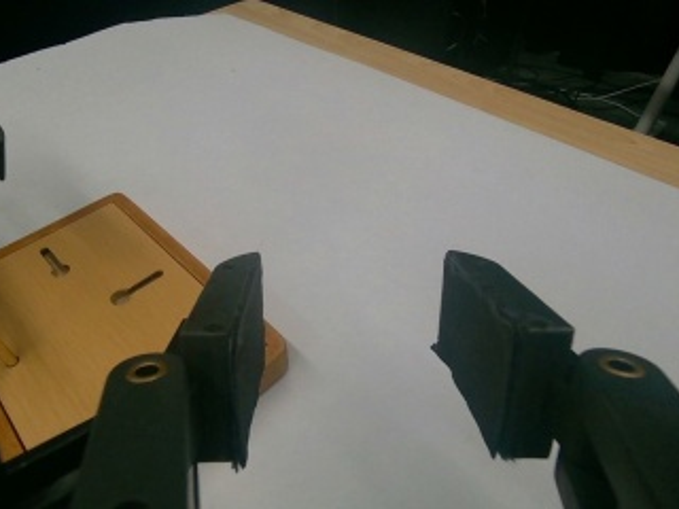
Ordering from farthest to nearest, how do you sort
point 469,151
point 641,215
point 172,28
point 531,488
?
point 172,28 → point 469,151 → point 641,215 → point 531,488

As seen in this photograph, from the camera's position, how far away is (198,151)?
1.198 ft

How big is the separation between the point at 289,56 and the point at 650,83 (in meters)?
1.781

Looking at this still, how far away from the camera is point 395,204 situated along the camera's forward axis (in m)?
0.322

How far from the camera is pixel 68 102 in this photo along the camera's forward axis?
41.9 cm

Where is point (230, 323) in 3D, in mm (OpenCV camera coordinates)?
(-17, 11, 71)

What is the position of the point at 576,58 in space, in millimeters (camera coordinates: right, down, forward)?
(905, -754, 1812)

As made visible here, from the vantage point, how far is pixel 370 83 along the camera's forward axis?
0.443m

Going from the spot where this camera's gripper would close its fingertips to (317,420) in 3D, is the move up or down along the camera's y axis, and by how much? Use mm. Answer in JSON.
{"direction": "down", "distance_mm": 71}

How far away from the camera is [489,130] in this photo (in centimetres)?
38.6

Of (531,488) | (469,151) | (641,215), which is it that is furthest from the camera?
(469,151)

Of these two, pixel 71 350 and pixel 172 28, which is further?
pixel 172 28

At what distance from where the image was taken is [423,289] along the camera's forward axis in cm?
27.1

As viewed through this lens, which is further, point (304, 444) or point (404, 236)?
point (404, 236)

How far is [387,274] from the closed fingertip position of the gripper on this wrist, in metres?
0.168

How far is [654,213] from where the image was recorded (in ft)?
1.037

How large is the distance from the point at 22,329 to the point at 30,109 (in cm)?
28.7

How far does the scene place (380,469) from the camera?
20.1cm

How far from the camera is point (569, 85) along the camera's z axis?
5.968ft

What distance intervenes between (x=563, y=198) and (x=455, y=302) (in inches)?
10.68

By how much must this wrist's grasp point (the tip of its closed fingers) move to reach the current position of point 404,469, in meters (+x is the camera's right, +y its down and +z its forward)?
(0.025, 0.087, 0.088)

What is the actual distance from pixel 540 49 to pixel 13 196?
203.5cm

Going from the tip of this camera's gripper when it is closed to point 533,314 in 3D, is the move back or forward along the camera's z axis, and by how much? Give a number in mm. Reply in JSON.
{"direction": "back", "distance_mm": 37}

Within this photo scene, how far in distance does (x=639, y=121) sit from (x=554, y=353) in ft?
5.840

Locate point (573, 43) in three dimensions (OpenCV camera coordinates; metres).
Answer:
(0.884, -0.799, 1.786)

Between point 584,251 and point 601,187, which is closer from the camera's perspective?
point 584,251

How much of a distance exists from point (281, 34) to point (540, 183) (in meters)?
0.353
